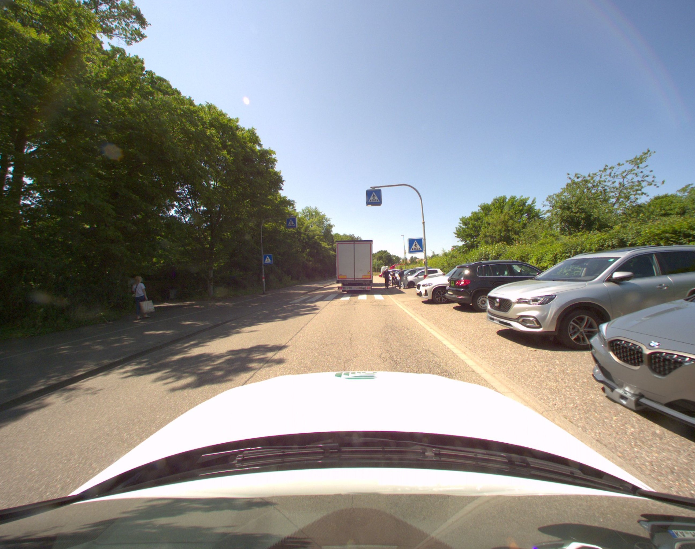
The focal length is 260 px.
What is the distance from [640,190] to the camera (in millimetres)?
17340

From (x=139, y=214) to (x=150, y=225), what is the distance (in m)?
0.87

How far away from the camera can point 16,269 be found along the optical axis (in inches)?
314

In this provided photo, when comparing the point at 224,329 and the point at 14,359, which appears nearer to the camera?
the point at 14,359

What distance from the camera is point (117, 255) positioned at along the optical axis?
35.1 ft

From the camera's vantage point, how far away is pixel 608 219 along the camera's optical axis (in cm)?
1656

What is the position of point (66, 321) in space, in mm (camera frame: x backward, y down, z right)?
(-8249, 1527, -9060)

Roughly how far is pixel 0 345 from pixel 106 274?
493cm

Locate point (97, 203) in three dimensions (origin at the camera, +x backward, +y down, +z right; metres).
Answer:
(-9.41, -2.47, -9.23)

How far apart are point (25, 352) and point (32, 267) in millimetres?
4437

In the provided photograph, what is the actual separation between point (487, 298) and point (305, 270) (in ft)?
136

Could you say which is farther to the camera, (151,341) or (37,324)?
(37,324)

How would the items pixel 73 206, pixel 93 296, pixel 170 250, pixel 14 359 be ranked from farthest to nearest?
pixel 170 250 > pixel 93 296 > pixel 73 206 > pixel 14 359

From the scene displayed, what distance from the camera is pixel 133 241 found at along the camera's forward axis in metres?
12.5

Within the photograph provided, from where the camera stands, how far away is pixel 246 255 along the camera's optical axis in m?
20.9

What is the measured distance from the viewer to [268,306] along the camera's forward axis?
13921mm

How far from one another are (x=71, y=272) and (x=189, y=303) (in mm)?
6617

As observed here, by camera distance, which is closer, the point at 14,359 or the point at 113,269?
the point at 14,359

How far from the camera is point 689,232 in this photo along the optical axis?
677cm

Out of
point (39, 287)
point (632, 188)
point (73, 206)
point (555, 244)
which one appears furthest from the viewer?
point (632, 188)

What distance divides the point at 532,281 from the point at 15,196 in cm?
1605

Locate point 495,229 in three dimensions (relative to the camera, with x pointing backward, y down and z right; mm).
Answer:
(-22529, -3743, 12387)

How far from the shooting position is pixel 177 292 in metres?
18.1
